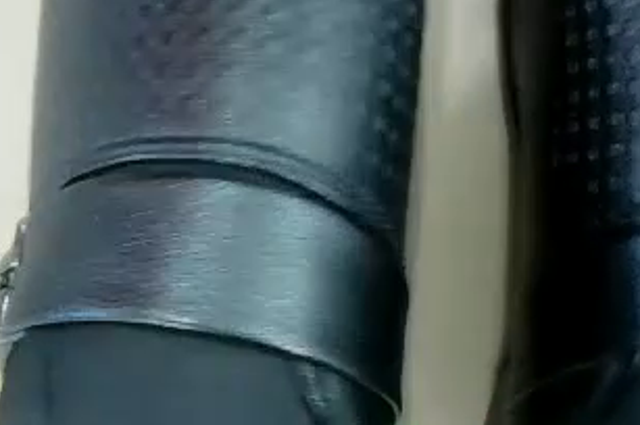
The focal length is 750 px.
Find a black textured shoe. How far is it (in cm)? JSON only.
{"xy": [201, 309], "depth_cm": 9.9}
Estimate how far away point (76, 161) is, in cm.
11.0
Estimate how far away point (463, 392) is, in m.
0.22
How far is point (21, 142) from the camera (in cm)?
18.2
